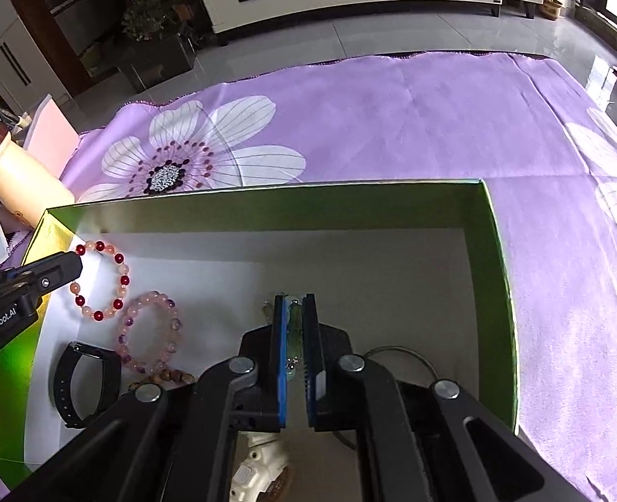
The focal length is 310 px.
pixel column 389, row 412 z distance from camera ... 6.0 cm
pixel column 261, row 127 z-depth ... 26.3 cm
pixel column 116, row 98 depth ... 141.2 cm
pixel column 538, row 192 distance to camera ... 17.8 cm
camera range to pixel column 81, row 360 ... 17.7 cm
